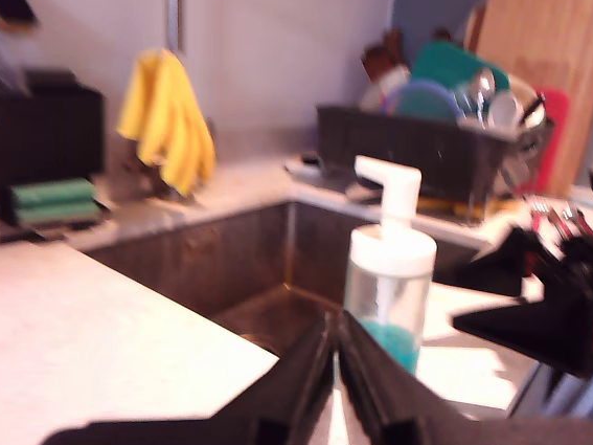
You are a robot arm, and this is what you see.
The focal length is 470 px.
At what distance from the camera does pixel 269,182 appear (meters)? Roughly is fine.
It's about 0.96 meters away.
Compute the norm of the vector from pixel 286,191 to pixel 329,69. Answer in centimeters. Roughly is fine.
It comes to 38 centimeters.
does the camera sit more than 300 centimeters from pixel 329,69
no
